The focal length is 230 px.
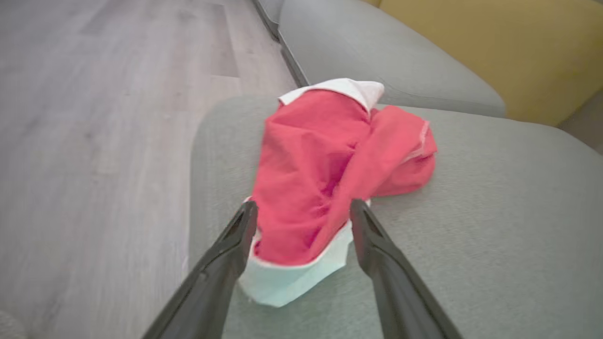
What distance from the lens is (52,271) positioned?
1.466ft

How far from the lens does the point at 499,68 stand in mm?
835

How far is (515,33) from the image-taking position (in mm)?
785

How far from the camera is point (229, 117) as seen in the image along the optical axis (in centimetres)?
34.1

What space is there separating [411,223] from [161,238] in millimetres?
542

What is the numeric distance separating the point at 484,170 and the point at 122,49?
4.725 ft

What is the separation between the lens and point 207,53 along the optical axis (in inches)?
49.03

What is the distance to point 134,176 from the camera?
2.095 feet

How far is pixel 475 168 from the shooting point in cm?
33.7

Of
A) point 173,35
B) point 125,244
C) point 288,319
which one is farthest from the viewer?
point 173,35

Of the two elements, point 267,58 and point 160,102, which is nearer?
point 160,102

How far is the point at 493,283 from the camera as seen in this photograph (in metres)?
0.21

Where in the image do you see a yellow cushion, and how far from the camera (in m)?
(495,42), 0.843 m

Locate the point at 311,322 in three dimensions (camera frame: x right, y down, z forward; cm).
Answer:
(0.7, 10.7, 16.4)

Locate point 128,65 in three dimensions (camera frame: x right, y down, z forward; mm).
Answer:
(-747, -456, 1001)

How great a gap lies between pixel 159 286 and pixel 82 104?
0.71 meters

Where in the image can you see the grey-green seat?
(470, 211)

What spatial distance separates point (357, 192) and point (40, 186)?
0.78 m

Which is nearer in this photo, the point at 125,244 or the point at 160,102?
the point at 125,244
